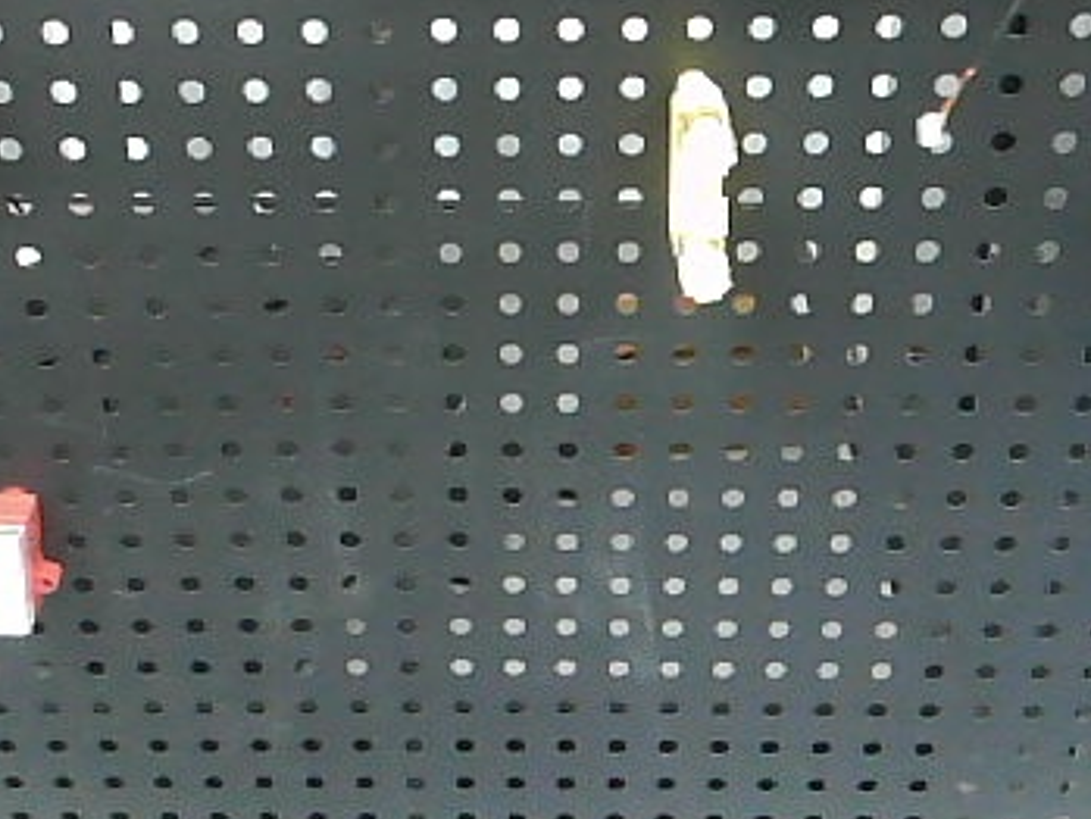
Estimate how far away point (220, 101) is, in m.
0.39
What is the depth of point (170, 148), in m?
0.39
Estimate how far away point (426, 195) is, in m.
0.40
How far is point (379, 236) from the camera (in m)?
0.41
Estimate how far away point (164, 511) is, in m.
0.44
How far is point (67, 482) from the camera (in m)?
0.44
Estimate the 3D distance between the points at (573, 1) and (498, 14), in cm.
1.9
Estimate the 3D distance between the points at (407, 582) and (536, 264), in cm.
11.2
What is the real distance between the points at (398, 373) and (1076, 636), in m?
0.22
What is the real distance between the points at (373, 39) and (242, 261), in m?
0.07
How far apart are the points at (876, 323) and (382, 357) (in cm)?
13.5
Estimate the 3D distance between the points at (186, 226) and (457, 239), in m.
0.07
